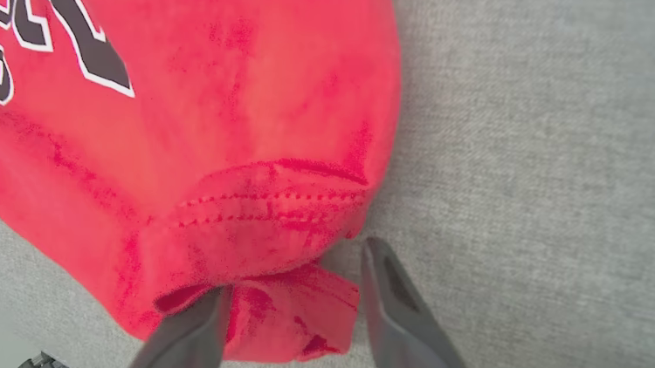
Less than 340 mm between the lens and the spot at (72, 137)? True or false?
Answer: True
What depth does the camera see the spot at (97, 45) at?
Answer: 16.0 cm
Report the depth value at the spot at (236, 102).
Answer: 11.8 cm
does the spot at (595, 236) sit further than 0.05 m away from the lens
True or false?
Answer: True
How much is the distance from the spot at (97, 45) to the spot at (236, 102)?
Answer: 8.2 cm
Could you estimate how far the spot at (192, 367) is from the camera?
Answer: 7.4 cm
